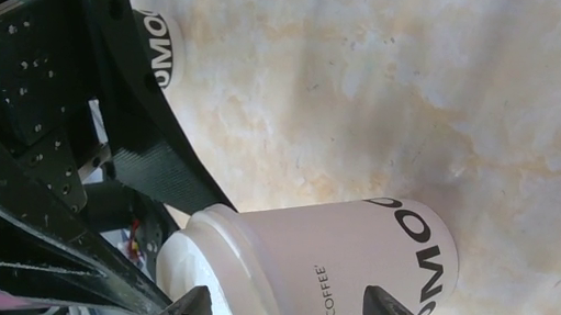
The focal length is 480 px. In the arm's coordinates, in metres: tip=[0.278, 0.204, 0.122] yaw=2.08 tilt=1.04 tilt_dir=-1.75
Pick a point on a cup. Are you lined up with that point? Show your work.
Cup: at (328, 282)
Where the gripper would land if lowered vertically: (484, 235)
Error right in the picture ≈ -0.008 m
Error up in the picture ≈ -0.004 m
Picture right, in the arm's axes = (cos(yaw), sin(yaw)) = (cos(2.08), sin(2.08)) = (-0.487, 0.873)
Picture up, in the arm's axes = (-sin(yaw), cos(yaw)) = (-0.873, -0.487)
Move = error right × picture right + error up × picture up = -0.008 × (-0.487, 0.873) + (-0.004) × (-0.873, -0.487) = (0.007, -0.005) m
Target = tip + move = (0.278, 0.204) + (0.007, -0.005) = (0.285, 0.199) m
Distance to move = √(0.007² + (-0.005)²) = 0.009 m
Lined up (within 0.02 m)? 0.009 < 0.02, so yes
